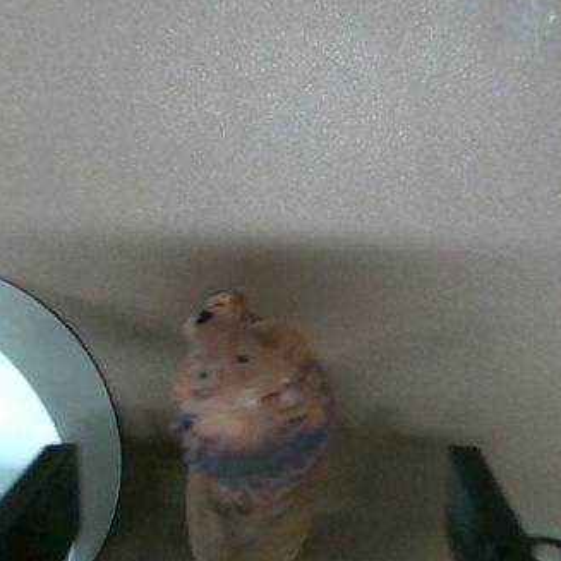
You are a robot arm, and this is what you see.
Input: How far is the fingertip position from the lion statue at x=247, y=436? (Unit: centimetres) No need to be exact. Reply in plain English.
Output: Something like 5 cm.
